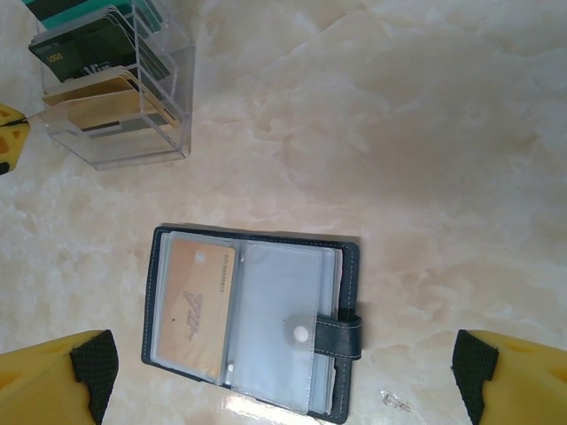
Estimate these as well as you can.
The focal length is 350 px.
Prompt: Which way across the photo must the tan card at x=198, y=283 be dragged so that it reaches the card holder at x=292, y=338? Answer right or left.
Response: right

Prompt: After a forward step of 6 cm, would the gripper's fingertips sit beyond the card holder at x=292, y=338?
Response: no

